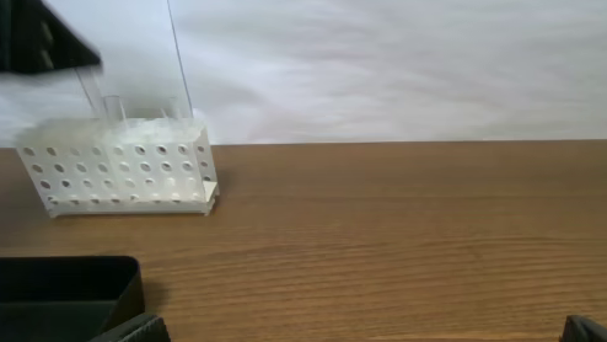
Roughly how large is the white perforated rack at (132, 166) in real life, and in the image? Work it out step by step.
True size ≈ 18.9 cm
Opposite edges: (26, 168), (213, 165)
Apparent size = √((213 − 26)² + (168 − 165)²) = 187 px
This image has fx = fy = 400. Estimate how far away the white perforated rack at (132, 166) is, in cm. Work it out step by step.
Distance from the camera = focal length × true size / apparent size = 400 × 18.9 / 187 = 40.4 cm
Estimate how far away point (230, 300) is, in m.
0.338
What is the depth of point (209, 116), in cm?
59.2
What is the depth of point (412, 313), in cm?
33.0
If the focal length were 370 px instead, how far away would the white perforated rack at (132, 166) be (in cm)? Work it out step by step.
Distance from the camera = focal length × true size / apparent size = 370 × 18.9 / 187 = 37.4 cm
